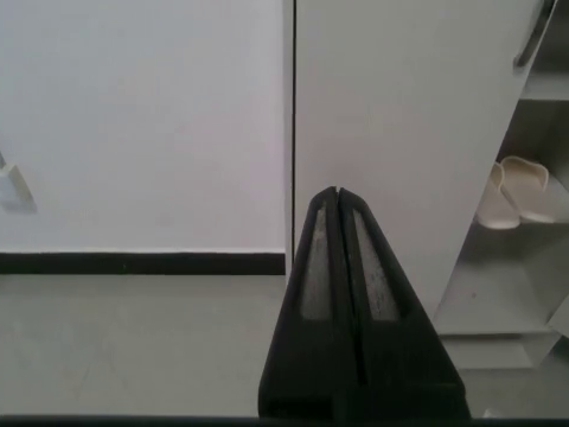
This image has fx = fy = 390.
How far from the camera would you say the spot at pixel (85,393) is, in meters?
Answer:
0.830 m
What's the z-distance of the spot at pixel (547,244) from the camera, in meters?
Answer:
0.777 m
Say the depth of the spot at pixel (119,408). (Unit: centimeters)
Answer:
77.4 cm
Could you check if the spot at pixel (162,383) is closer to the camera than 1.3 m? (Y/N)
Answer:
Y
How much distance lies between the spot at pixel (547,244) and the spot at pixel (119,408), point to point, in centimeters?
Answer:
92.8 cm
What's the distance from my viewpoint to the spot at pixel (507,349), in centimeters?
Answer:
84.4 cm
